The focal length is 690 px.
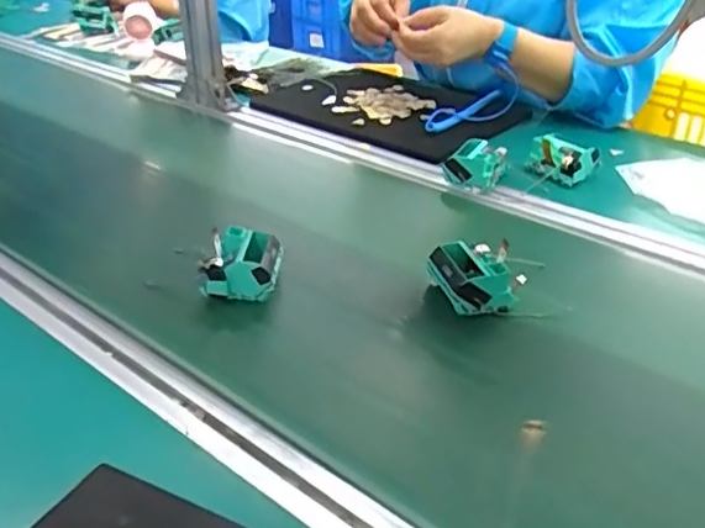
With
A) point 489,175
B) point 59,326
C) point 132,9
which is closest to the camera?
point 59,326

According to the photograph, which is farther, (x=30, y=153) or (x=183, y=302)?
(x=30, y=153)

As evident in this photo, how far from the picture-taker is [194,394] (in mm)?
498

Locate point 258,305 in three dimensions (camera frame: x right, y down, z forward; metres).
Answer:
(-0.082, 0.036, 0.601)

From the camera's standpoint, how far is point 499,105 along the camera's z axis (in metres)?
0.98

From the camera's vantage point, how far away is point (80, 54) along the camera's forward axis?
4.390 feet

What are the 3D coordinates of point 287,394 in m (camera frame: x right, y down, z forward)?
(-0.046, 0.092, 0.487)

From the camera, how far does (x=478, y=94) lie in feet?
3.44

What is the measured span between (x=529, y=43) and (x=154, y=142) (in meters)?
0.59

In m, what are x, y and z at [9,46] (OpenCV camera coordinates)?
(-0.716, -0.455, 1.443)

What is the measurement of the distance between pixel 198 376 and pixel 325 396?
0.329ft

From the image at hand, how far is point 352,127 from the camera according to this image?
958 millimetres

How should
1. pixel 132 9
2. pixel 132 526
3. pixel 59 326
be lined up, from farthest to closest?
pixel 132 9 > pixel 59 326 > pixel 132 526

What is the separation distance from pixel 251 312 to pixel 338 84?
1.909 ft

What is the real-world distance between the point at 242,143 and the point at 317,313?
533 millimetres

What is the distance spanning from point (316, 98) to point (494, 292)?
57.8 cm

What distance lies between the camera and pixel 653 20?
94.0 centimetres

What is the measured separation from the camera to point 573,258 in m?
0.67

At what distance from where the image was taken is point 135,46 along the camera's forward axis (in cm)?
129.7

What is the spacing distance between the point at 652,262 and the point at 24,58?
1.29 metres

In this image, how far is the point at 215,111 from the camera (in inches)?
40.34

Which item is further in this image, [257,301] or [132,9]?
[132,9]

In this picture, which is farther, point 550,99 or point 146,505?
point 550,99
